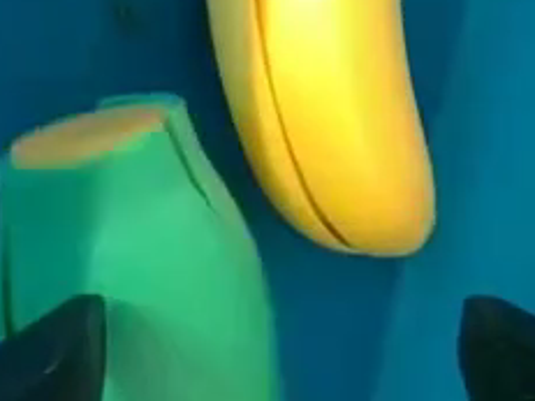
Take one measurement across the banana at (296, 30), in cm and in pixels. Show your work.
Real size ~ 3.4 cm
Edges: (215, 42), (398, 16)
Size in pixels = sqrt((398 - 215)**2 + (42 - 16)**2) = 185 px
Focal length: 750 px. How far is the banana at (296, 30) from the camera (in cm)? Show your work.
Depth = focal length * real size / size in pixels = 750 * 3.4 / 185 = 13.8 cm
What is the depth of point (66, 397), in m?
0.086
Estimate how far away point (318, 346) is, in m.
0.180
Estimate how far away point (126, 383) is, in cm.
11.4
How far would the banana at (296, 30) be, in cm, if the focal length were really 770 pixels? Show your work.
Depth = focal length * real size / size in pixels = 770 * 3.4 / 185 = 14.2 cm
